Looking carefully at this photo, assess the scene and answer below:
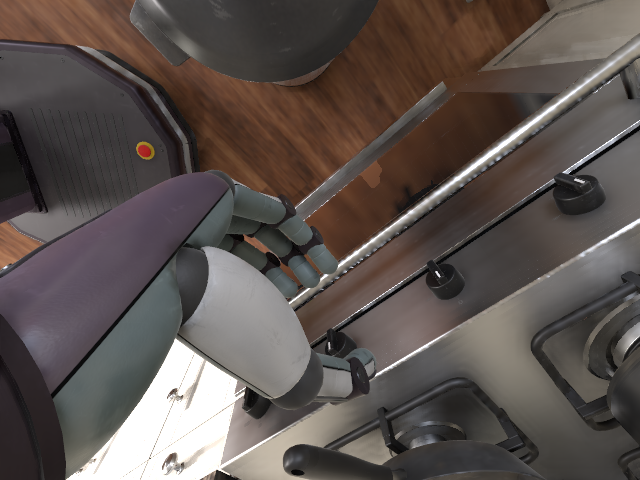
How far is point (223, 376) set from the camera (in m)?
0.684

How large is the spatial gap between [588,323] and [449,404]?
17.0 centimetres

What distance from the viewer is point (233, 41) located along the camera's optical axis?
1.149 ft

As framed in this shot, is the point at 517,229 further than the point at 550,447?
No

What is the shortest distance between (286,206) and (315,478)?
196 millimetres

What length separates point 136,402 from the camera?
63 millimetres

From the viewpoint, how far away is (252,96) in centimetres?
99.1

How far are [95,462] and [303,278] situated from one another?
1.087 meters

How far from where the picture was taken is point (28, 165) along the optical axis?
0.812 m

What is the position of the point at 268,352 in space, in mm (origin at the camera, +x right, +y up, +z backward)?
(-15, -34, -88)

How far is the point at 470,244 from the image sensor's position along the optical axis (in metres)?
0.365

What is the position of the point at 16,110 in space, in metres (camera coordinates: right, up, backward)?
(-0.776, 0.331, -0.757)

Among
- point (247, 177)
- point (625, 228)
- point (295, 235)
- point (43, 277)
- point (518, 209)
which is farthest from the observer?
point (247, 177)

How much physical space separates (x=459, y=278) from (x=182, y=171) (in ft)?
2.668

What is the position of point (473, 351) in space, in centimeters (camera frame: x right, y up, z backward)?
(16.2, -11.8, -31.3)

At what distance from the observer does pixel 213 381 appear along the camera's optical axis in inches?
27.50

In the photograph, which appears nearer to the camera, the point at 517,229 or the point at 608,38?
the point at 517,229

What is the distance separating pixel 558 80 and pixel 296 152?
768mm

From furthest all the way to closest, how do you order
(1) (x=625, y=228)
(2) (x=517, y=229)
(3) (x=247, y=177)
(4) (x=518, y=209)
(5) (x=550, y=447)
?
(3) (x=247, y=177)
(5) (x=550, y=447)
(4) (x=518, y=209)
(2) (x=517, y=229)
(1) (x=625, y=228)

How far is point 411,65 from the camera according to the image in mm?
967

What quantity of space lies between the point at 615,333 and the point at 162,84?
121.3 centimetres

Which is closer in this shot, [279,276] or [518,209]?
[279,276]

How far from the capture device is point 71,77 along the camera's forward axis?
0.729 metres
